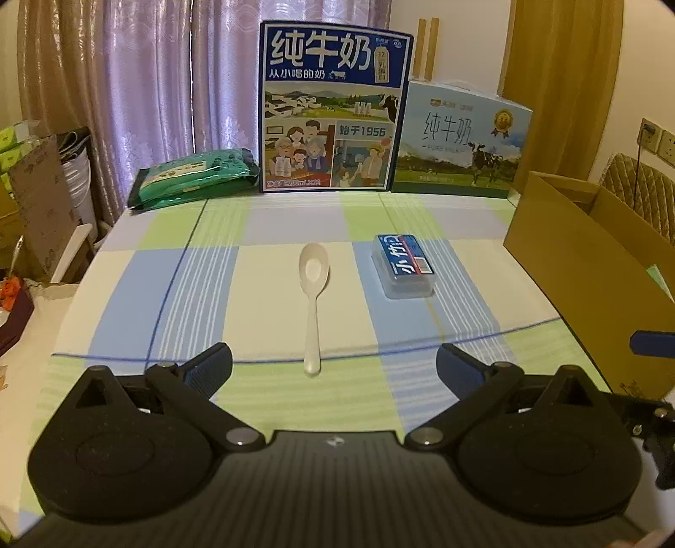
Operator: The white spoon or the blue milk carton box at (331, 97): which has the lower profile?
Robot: the white spoon
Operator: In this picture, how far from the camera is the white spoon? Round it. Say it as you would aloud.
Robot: thirty-five centimetres
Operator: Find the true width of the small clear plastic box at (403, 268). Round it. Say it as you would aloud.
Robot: six centimetres
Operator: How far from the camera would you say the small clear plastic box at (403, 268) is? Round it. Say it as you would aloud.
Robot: thirty-three centimetres
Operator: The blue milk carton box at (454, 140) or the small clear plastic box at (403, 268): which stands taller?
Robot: the blue milk carton box
